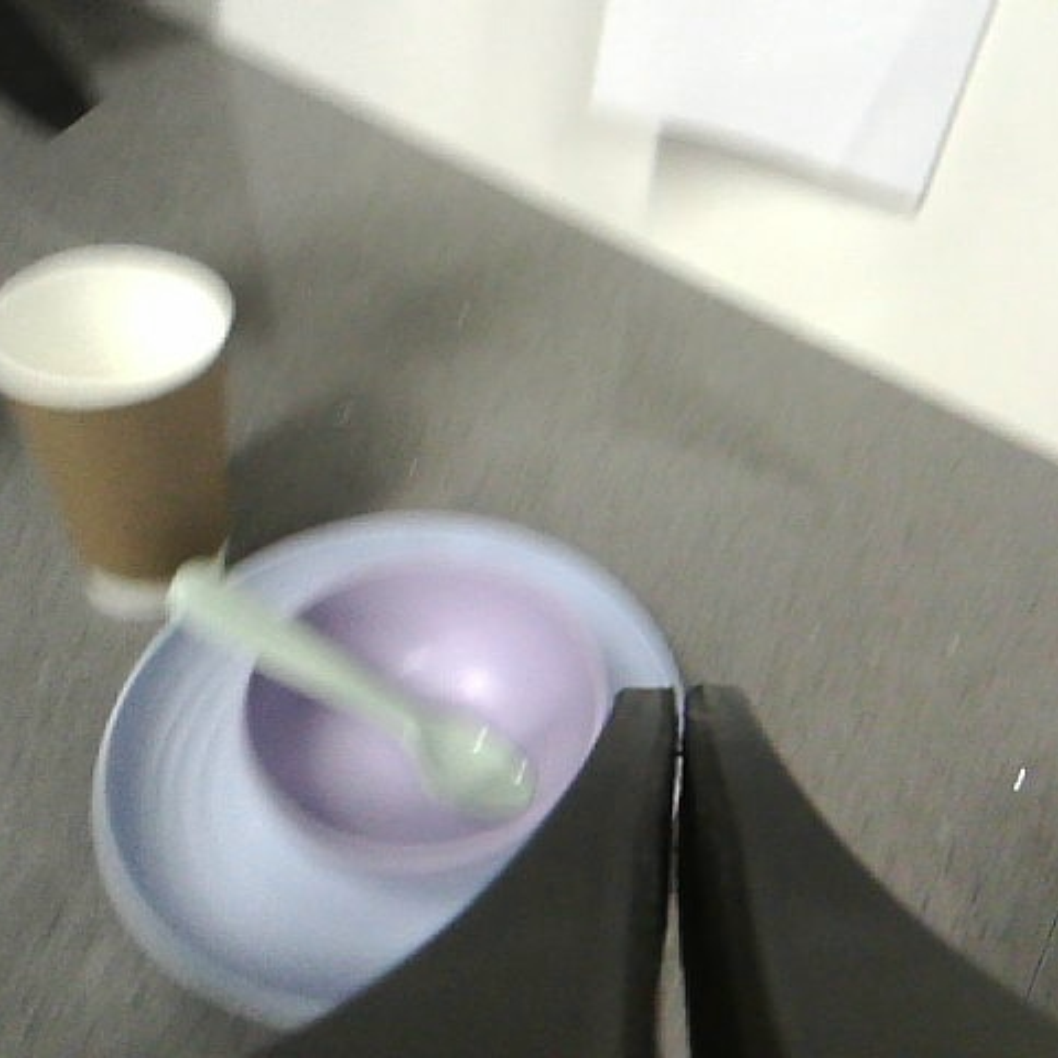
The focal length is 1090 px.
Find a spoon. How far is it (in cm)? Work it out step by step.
Pixel: (472, 770)
Edge pixels: (170, 587), (530, 801)
Apparent span = sqrt((530 - 170)**2 + (801 - 587)**2) = 419 px
Physical span ~ 15.6 cm
Distance from the camera = focal length * physical span / apparent span = 1090 * 15.6 / 419 = 40.6 cm
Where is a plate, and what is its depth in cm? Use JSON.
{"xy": [267, 924], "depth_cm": 38.0}
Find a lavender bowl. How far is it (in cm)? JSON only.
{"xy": [477, 640], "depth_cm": 47.4}
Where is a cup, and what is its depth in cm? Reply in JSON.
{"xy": [100, 336], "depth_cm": 46.3}
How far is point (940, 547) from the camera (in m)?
0.598
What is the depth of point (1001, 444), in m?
0.681
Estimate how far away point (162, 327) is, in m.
0.470
